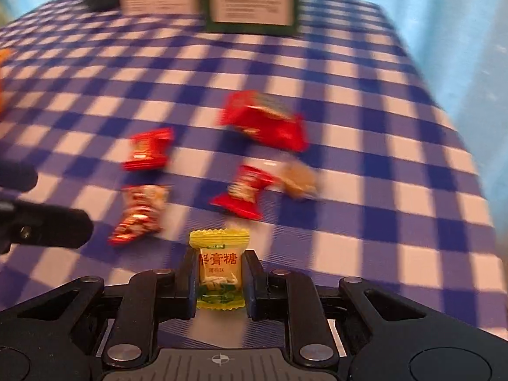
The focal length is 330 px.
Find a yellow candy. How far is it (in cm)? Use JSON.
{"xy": [219, 270], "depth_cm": 13.3}
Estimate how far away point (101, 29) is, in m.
0.454
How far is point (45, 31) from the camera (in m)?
0.492
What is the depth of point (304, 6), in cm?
47.8
